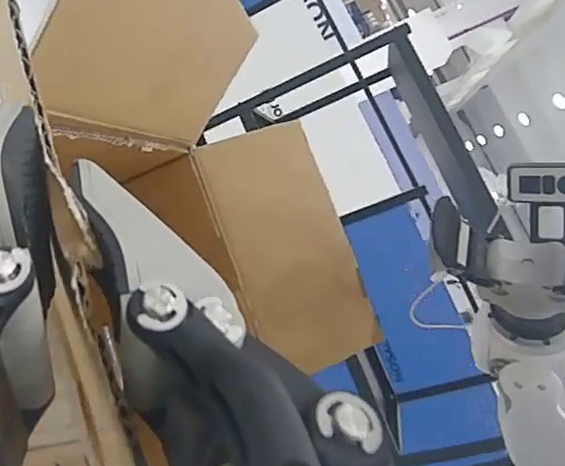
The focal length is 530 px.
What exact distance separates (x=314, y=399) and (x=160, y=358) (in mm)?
24

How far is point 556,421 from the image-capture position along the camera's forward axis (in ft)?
2.022

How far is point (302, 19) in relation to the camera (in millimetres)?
3177

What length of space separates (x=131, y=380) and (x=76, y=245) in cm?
3.2

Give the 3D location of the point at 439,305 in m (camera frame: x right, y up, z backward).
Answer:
(0.790, -0.365, -3.199)

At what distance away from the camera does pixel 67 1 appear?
167mm

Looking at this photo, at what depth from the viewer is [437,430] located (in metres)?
3.127

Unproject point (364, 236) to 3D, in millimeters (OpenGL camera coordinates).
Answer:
(442, -10, -3247)

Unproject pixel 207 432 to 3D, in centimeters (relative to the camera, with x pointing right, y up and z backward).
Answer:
(-1.1, -3.0, -8.3)

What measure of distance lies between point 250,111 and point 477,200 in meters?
0.469

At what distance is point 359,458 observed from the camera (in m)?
0.081

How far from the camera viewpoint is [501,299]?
53.1 centimetres

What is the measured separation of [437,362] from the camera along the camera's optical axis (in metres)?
3.212

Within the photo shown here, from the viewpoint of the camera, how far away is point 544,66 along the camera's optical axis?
22.477ft

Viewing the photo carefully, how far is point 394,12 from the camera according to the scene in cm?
656.9
